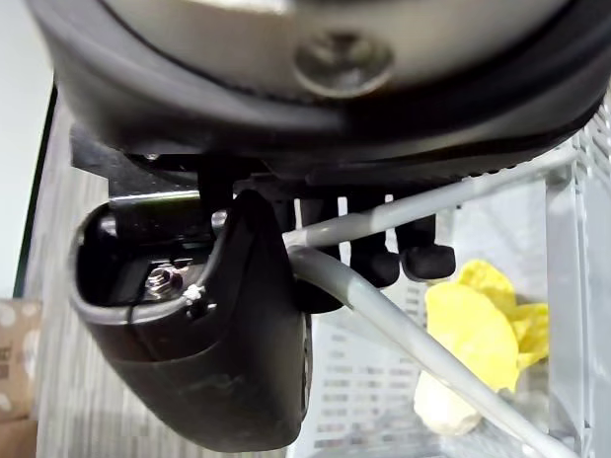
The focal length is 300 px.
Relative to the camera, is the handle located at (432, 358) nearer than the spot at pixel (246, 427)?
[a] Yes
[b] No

[b]

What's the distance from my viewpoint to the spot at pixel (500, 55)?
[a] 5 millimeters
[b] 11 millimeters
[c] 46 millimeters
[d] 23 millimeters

[c]

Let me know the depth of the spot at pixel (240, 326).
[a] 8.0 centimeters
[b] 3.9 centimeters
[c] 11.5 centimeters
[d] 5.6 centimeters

[d]

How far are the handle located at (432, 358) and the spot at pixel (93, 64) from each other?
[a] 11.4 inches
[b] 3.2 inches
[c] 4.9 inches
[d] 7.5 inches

[c]

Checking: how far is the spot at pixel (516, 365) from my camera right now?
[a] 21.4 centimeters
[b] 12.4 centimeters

[a]

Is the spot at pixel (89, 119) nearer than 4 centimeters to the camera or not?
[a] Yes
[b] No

[b]

